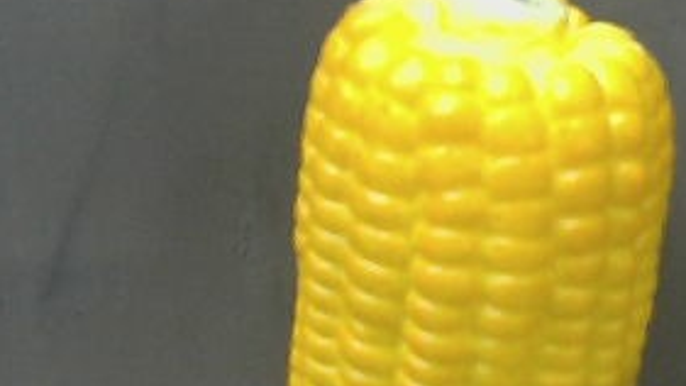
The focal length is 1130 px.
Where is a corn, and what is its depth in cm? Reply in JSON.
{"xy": [487, 145], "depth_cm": 12.9}
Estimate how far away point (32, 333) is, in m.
0.195
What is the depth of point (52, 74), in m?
0.180
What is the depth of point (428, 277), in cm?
13.1
